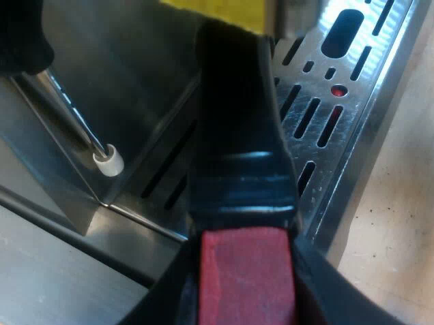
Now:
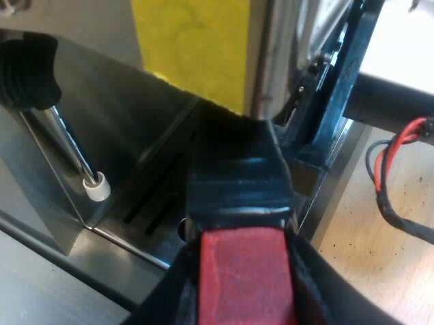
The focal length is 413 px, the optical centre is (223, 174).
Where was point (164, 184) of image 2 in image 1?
[182, 154]
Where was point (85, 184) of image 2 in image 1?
[95, 159]
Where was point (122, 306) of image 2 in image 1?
[144, 285]
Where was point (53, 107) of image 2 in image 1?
[48, 71]
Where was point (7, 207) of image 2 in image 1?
[17, 188]
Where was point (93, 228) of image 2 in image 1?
[109, 205]
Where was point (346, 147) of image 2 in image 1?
[381, 101]
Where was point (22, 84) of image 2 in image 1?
[6, 44]
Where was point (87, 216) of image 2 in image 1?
[101, 192]
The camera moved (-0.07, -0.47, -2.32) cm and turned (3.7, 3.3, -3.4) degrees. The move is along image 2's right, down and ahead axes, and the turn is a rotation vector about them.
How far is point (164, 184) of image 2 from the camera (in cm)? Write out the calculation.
In image 1: (182, 154)
Lens distortion: small
Without the rotation = (182, 154) rotated by (-3.7, -3.3, 3.4) degrees = (158, 178)
Disparity in x = 158 - 164 = -6 px, too small to triangulate
Estimated depth ≈ 28.7 cm
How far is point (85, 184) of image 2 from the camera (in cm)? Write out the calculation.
In image 1: (95, 159)
Lens distortion: small
Without the rotation = (95, 159) rotated by (-3.7, -3.3, 3.4) degrees = (69, 177)
Disparity in x = 69 - 85 = -16 px
Pixels from centre = 69 - 223 = -154 px
Depth = (focal length · move right - pixels from centre · move ahead) / disparity = (413 · (-0.07) - (-154) · (-2.32)) / (-16) = (-28.91 - 357.28) / (-16) = -386.19 / (-16) = 24.1 cm
